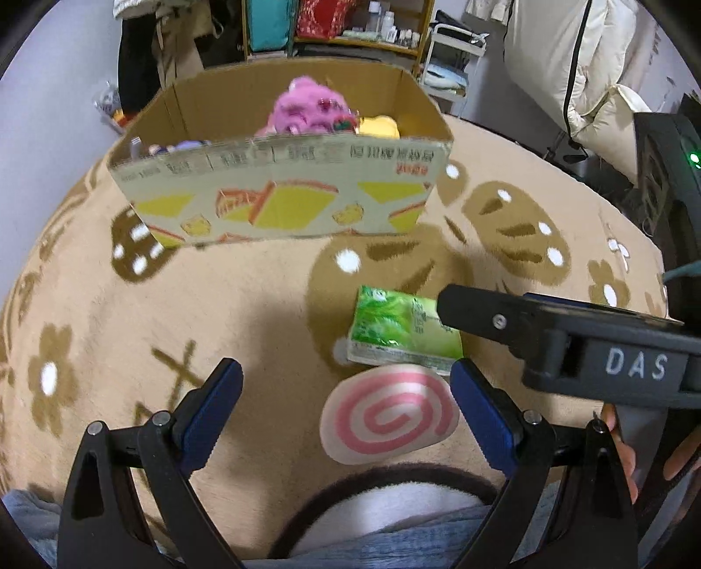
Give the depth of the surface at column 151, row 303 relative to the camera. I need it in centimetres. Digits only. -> 18.8
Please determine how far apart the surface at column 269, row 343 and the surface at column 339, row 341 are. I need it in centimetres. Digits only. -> 5.2
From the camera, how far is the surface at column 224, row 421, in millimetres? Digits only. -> 87
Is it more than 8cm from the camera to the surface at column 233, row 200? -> Yes.
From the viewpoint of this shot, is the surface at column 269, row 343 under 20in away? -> Yes.
